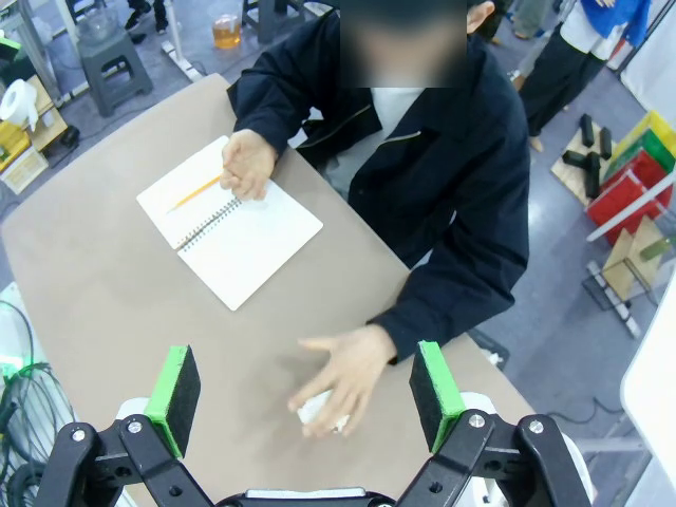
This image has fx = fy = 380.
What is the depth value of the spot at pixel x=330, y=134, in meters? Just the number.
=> 0.746
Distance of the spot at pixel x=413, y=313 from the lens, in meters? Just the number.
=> 0.529
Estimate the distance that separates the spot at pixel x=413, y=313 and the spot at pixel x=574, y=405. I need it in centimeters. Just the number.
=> 147.5
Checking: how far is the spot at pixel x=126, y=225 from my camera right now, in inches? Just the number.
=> 24.1
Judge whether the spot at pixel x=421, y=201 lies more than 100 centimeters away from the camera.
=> No
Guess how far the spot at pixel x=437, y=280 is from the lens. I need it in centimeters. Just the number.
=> 56.3
